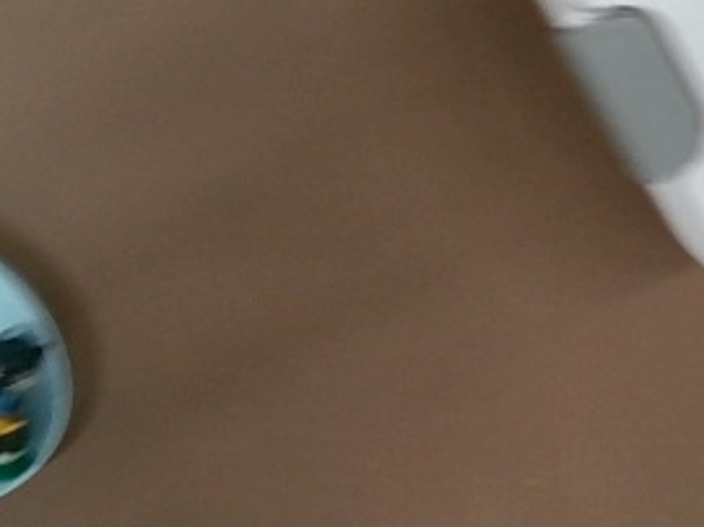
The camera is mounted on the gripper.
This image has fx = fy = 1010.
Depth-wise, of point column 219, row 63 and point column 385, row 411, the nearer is point column 219, row 63.
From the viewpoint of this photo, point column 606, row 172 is 20.4 inches away.
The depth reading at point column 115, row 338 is 22.7 inches.
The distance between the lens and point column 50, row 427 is 23.0 inches.
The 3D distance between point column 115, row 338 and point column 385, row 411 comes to 6.3 inches.
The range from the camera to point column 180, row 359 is 22.8 inches.
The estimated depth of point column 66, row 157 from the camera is 21.0 inches.
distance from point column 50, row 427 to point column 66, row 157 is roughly 6.2 inches
